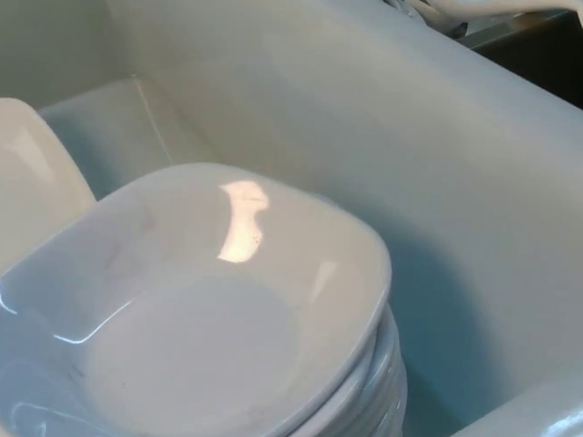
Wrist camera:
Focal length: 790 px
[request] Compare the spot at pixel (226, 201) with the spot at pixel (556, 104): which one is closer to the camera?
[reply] the spot at pixel (556, 104)
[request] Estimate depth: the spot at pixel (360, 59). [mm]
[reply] 284mm
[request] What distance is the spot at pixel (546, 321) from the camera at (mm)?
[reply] 234mm
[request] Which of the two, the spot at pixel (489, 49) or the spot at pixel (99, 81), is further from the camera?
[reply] the spot at pixel (99, 81)
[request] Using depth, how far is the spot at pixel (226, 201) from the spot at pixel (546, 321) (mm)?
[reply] 124mm
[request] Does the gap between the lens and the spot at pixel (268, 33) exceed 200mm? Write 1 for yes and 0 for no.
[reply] 1
